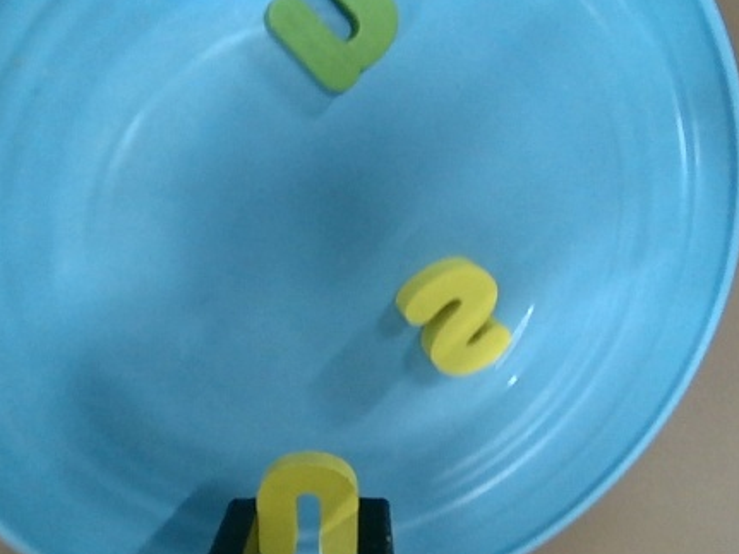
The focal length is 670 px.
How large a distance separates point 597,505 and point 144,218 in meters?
0.18

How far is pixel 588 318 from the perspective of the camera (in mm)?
186

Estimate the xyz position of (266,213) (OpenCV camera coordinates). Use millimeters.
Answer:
(-24, -15, 156)

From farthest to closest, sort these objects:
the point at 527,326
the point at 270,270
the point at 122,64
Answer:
1. the point at 527,326
2. the point at 270,270
3. the point at 122,64

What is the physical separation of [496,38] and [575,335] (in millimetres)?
83

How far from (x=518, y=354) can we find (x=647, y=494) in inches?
3.55

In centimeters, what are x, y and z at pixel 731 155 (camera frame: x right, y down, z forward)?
(8.7, -2.9, 16.1)

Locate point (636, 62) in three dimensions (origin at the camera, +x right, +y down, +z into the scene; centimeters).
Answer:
(6.3, -5.0, 15.9)

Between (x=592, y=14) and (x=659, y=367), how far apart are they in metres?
0.10

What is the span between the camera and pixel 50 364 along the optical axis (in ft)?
0.49

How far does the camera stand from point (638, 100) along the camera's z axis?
0.16 m

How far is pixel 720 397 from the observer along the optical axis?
0.23m

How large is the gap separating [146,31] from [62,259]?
0.05m

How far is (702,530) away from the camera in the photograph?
24.7 centimetres

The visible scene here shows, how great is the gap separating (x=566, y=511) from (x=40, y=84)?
17.1 cm

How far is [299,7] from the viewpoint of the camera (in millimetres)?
139

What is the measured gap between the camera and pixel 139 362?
159mm

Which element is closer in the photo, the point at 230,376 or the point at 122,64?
the point at 122,64

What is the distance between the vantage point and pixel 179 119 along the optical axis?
14.4 centimetres

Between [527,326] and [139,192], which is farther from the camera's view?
[527,326]

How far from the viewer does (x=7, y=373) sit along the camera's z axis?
14.6cm

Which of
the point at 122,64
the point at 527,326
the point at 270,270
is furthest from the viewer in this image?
the point at 527,326

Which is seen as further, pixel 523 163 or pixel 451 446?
pixel 451 446
